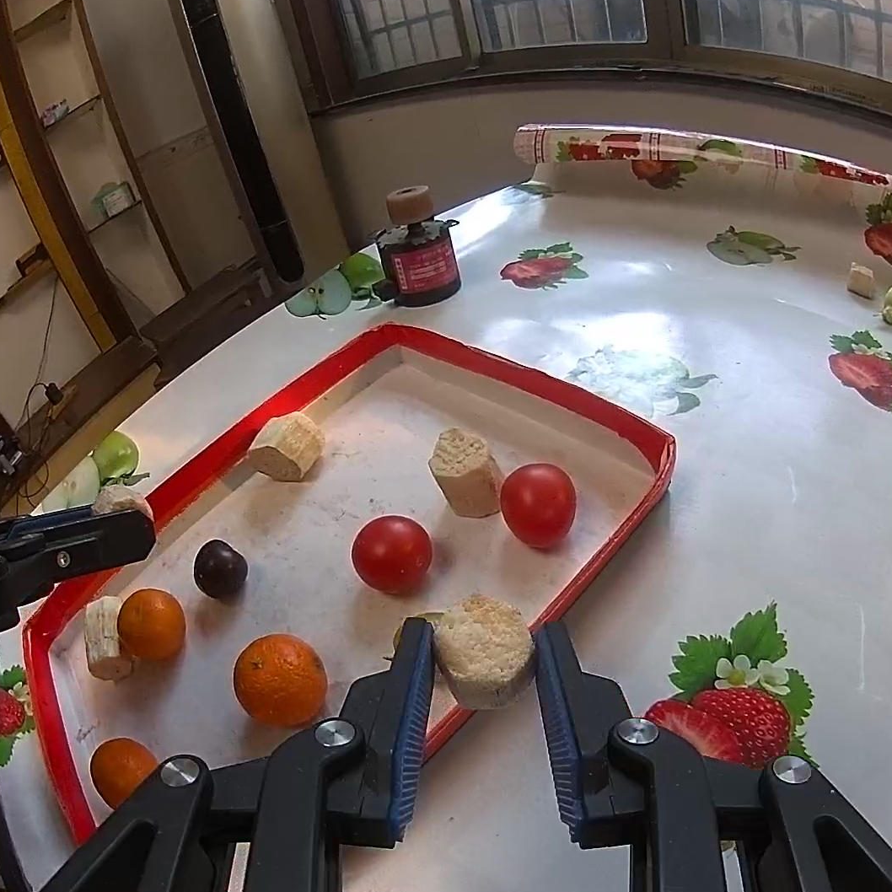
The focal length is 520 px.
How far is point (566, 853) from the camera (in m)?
0.140
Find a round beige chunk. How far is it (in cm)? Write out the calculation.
Pixel: (483, 641)
Edge pixels: (461, 602), (511, 702)
Size in the image = √((511 - 461)² + (702 - 602)²) = 112 px
Real size ≈ 2.6 cm
Distance from the camera = focal length × real size / size in the image = 520 × 2.6 / 112 = 12.1 cm
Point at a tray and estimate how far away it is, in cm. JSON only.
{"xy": [399, 382], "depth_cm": 31.4}
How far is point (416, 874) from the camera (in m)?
0.141
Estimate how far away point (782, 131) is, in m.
0.805
